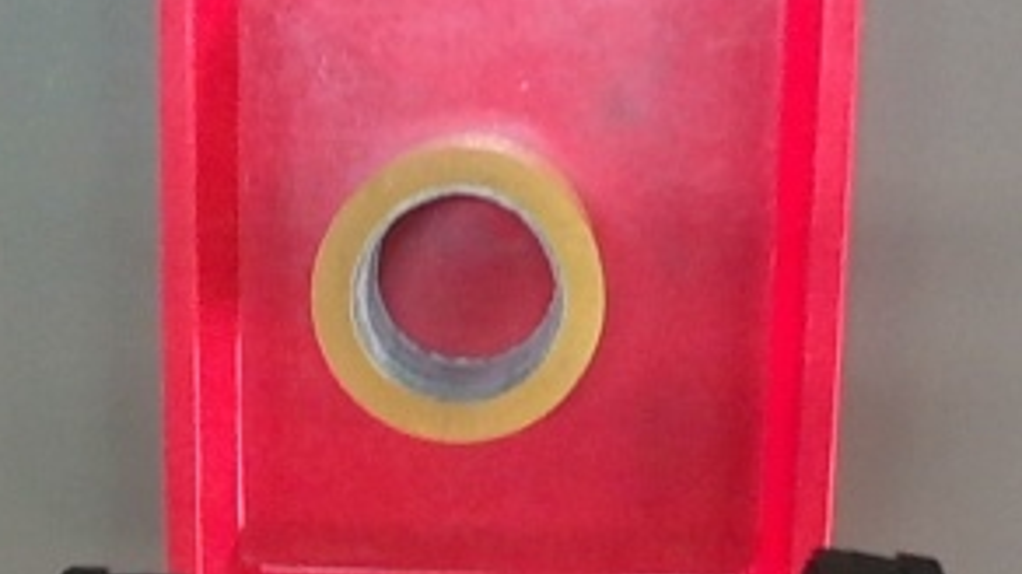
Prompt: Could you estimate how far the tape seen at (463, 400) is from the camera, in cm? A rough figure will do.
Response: 51

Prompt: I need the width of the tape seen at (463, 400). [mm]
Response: 107

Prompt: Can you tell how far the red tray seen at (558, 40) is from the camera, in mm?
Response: 541

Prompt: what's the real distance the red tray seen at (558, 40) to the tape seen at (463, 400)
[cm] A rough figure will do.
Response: 15

